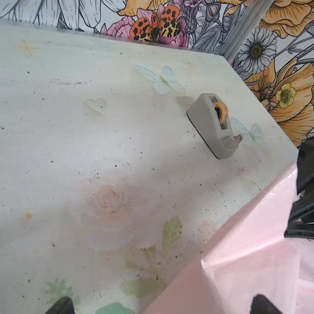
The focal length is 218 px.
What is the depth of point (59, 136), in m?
0.29
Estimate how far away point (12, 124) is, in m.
0.27
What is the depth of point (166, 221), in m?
0.30
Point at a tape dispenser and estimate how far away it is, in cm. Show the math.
Position in the image: (214, 130)
Endpoints: (200, 135), (228, 116)
Apparent size = √((228 - 200)² + (135 - 116)²) = 34 px
Physical size ≈ 6.2 cm
Distance from the camera = focal length × physical size / apparent size = 218 × 6.2 / 34 = 39.8 cm
